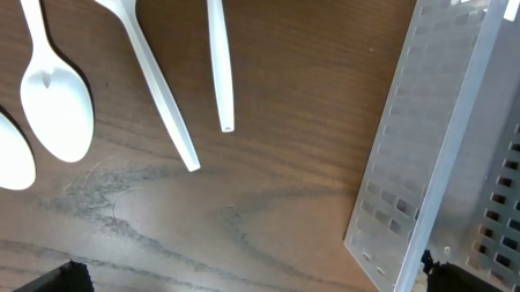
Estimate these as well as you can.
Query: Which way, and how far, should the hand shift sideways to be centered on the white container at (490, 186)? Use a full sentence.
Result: Compared with the fingertips, the white container at (490, 186) sits off to the side by 18.3 cm right.
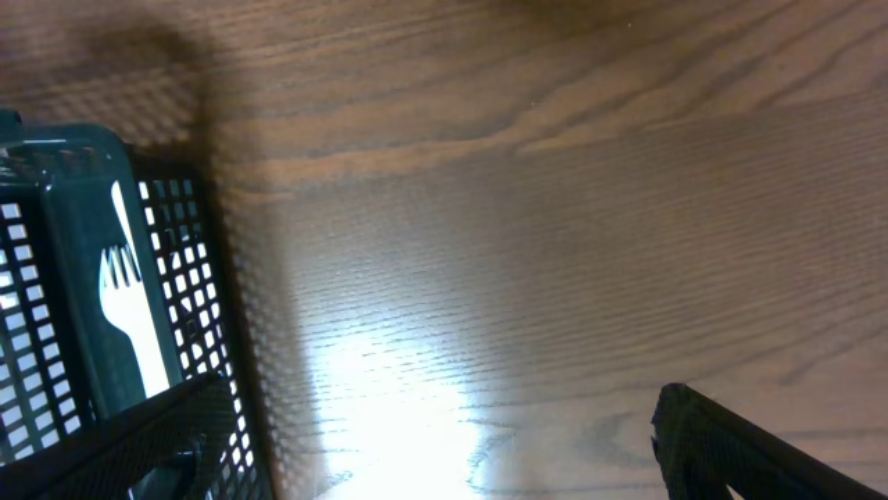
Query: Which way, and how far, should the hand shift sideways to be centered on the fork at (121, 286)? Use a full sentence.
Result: Compared with the fingertips, the fork at (121, 286) sits off to the side by 19.7 cm left.
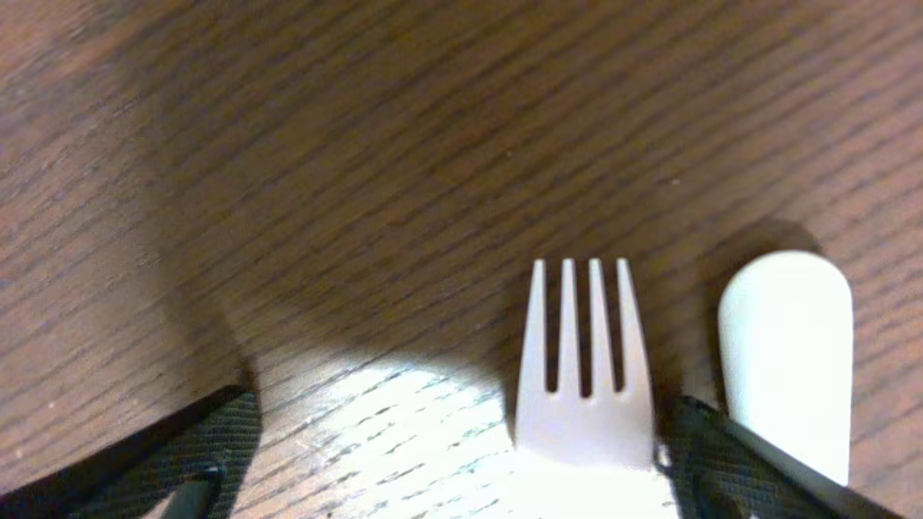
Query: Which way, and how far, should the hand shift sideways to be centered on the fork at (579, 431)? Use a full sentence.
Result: Compared with the fingertips, the fork at (579, 431) sits off to the side by 2.5 cm right.
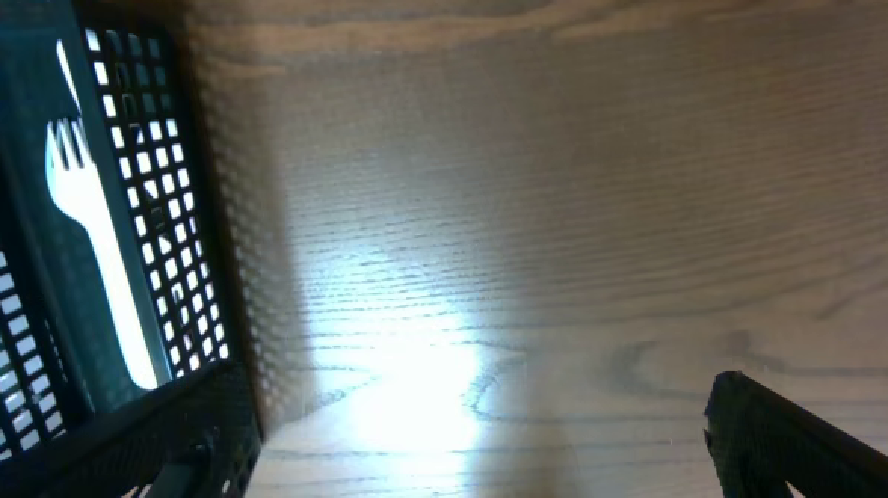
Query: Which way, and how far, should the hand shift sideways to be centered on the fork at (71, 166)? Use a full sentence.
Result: Compared with the fingertips, the fork at (71, 166) sits off to the side by 20.8 cm left.
